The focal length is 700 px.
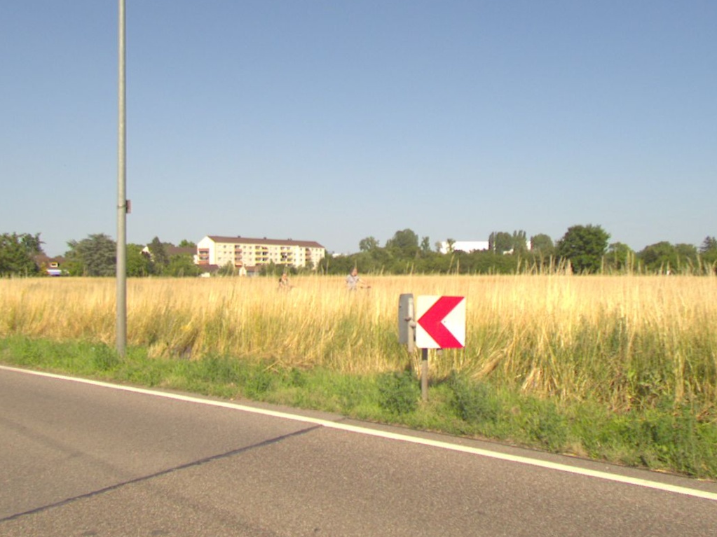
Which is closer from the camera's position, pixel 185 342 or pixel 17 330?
pixel 185 342

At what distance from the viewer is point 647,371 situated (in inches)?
270

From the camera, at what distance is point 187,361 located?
34.7ft

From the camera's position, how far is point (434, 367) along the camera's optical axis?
8.53m

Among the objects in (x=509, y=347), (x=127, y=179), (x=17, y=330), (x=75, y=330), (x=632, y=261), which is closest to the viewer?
(x=632, y=261)

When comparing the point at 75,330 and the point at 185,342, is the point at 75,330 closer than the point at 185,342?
No

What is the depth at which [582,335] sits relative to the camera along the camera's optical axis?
7.59 metres

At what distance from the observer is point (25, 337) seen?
1390 cm

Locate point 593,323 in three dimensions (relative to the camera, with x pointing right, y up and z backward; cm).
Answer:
(251, -57, -762)

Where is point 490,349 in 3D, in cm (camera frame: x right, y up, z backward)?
(136, -82, -731)

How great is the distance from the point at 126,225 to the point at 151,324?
234cm

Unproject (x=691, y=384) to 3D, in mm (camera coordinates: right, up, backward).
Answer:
(2932, -990, -6349)

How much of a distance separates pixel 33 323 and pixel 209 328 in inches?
230

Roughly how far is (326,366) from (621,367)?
375 cm

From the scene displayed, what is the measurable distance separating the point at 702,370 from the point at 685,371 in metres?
0.24

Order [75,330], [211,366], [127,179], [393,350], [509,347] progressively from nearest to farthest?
[509,347]
[393,350]
[211,366]
[127,179]
[75,330]

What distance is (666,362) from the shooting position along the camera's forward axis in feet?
21.4

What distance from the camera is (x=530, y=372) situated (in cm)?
778

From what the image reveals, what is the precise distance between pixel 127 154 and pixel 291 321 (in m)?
3.54

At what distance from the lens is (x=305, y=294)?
1151cm

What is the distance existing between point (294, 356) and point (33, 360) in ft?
14.1

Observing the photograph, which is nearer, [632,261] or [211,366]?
[632,261]

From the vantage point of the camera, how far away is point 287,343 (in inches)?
409
